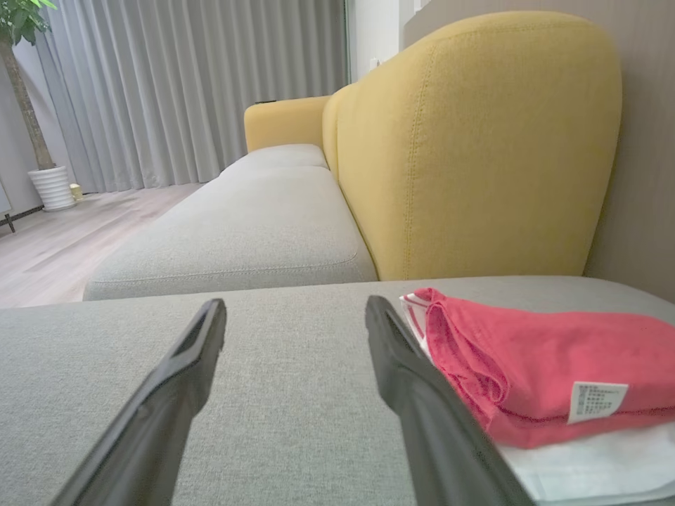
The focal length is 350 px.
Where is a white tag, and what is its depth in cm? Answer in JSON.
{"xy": [598, 398], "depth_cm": 19.7}
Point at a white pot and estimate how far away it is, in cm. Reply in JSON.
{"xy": [51, 180], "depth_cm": 307.1}
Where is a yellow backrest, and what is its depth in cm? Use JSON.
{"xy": [479, 120], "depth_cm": 44.1}
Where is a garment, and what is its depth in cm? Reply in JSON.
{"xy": [513, 355], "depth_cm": 22.2}
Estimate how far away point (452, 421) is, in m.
0.065
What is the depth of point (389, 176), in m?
0.541
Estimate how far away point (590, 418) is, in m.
0.203
